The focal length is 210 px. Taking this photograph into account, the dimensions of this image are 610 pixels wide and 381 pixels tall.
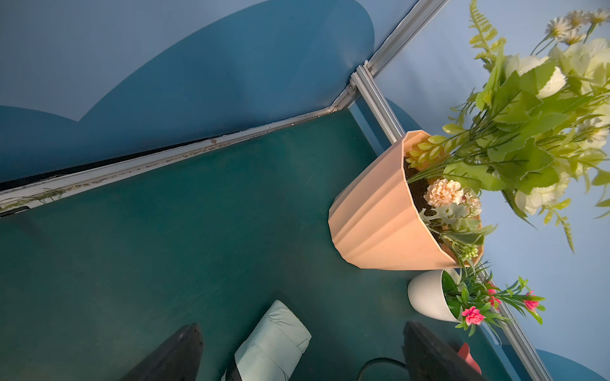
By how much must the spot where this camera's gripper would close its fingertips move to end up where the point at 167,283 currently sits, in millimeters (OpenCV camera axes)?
(-156, 37, 153)

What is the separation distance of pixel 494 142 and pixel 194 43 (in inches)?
13.40

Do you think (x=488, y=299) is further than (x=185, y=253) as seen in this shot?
Yes

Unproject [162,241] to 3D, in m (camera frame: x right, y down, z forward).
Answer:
(-0.168, 0.044, 0.258)

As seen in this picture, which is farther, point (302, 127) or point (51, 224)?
point (302, 127)

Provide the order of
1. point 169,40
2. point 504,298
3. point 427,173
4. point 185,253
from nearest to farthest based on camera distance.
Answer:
1. point 169,40
2. point 185,253
3. point 427,173
4. point 504,298

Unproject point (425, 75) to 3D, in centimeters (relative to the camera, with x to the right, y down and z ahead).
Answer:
(25.9, -24.9, 44.5)

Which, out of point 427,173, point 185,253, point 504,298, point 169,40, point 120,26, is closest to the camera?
point 120,26

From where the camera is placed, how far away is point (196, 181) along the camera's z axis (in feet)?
0.980

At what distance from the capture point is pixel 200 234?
11.09 inches

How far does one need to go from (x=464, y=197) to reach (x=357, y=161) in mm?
247

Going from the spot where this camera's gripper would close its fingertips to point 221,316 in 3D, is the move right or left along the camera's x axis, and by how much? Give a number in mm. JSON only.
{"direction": "left", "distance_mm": 100}

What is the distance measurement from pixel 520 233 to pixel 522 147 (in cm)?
38.3

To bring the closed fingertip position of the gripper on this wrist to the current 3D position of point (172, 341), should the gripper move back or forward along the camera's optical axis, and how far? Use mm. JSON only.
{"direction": "back", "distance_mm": 20}

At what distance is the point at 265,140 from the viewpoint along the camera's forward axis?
382 mm

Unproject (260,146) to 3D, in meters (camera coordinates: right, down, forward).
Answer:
(-0.071, -0.091, 0.372)

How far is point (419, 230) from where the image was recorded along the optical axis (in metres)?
0.251

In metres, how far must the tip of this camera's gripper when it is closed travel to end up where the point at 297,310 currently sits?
0.244

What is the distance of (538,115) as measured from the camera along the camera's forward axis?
0.199 metres

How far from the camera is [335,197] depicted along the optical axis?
42.7cm

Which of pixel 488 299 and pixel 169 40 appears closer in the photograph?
pixel 169 40

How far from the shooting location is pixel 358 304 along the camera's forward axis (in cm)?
37.8

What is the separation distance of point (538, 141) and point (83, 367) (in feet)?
1.541

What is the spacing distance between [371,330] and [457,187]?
261 mm

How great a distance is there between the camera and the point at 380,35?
423 mm

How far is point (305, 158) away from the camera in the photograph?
41.8cm

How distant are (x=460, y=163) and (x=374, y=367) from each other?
32.6cm
